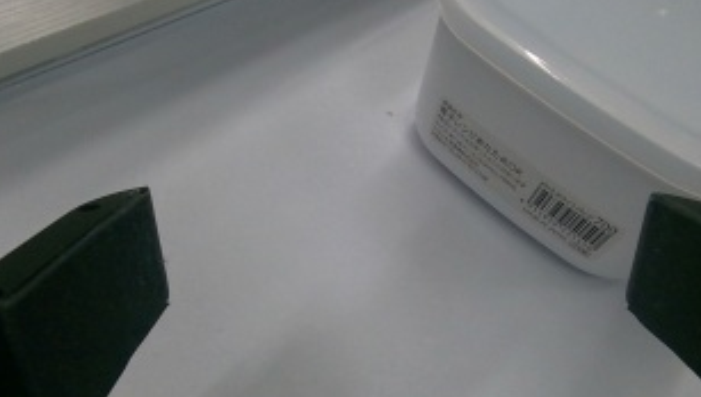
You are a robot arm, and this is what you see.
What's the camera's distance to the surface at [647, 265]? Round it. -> Around 0.09 m.
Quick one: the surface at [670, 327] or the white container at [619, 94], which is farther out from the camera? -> The white container at [619, 94].
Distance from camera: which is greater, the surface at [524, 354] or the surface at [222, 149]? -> The surface at [222, 149].
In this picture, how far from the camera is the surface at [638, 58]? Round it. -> Around 0.14 m.
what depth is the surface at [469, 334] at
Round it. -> Around 0.15 m.
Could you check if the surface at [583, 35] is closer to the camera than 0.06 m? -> No.
